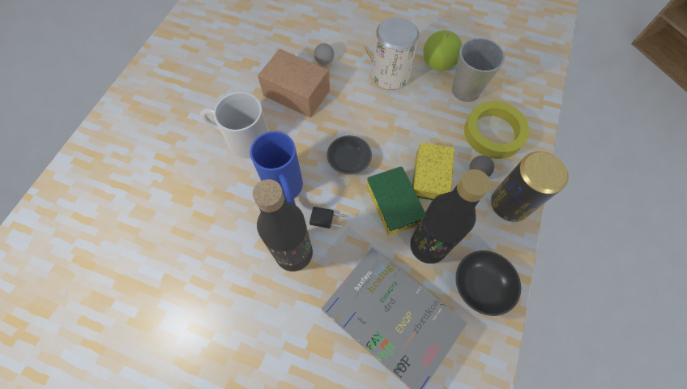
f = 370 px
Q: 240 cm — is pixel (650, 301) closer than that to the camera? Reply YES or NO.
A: YES
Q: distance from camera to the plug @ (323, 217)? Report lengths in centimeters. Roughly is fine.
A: roughly 60 cm
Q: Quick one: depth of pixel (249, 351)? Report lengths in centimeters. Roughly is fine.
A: roughly 54 cm
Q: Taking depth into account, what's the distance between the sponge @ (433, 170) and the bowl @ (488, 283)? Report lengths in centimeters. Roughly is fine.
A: roughly 20 cm
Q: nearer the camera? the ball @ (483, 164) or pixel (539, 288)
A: the ball @ (483, 164)
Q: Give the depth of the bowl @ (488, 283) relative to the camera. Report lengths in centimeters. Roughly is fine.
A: roughly 57 cm
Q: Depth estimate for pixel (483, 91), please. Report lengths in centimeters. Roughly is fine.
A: roughly 73 cm
